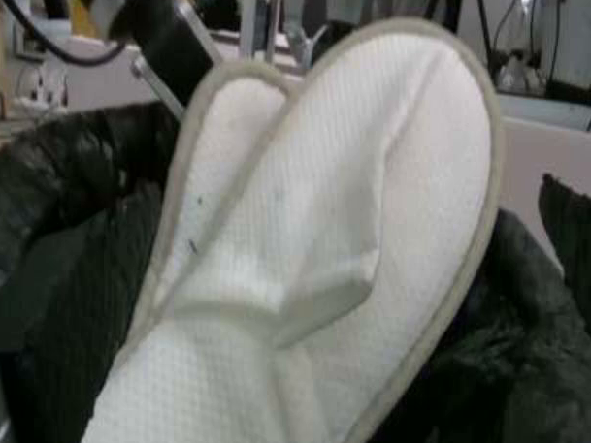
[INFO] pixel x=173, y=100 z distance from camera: 291 mm
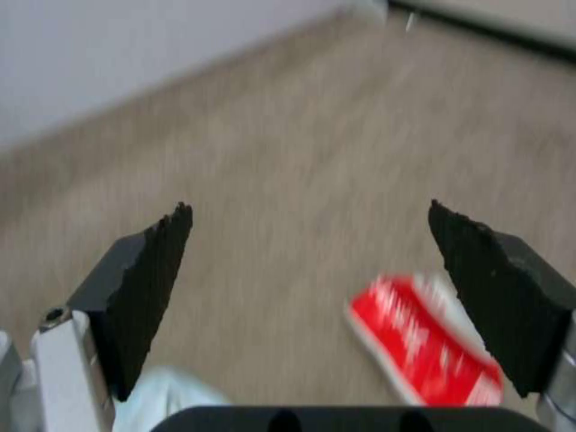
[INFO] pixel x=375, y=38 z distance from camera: 903 mm
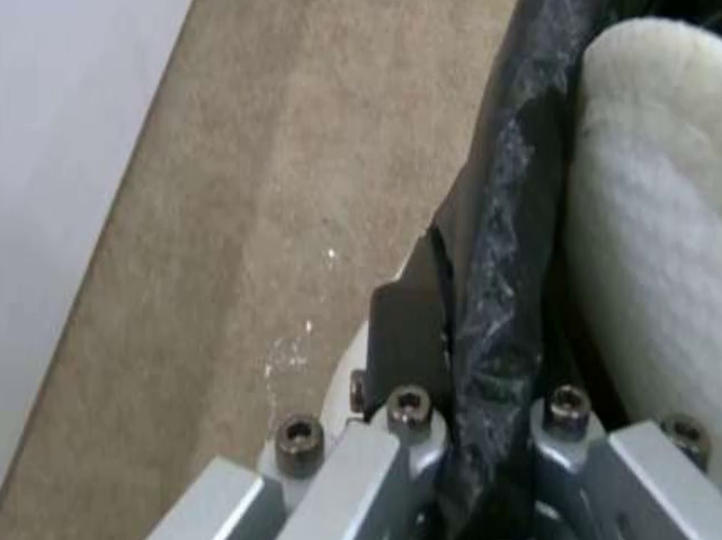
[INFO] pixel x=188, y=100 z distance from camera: 635 mm
